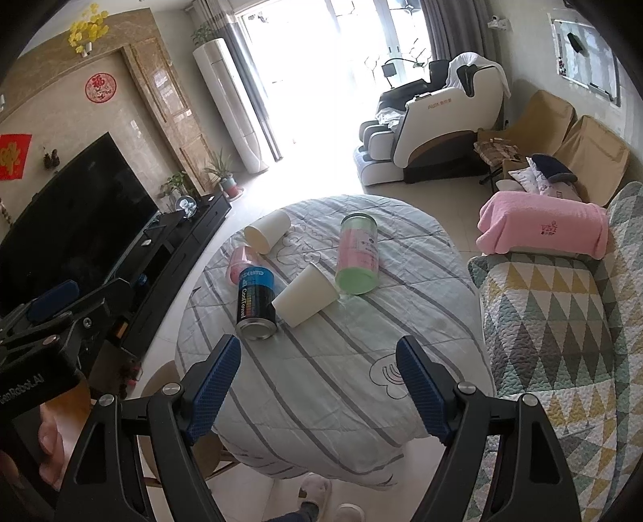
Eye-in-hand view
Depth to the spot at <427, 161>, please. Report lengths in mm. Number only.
1572
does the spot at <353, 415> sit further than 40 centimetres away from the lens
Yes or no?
no
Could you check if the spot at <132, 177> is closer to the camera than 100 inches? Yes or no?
yes
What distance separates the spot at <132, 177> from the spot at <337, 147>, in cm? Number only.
213.9
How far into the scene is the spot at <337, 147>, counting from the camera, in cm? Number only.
257.0
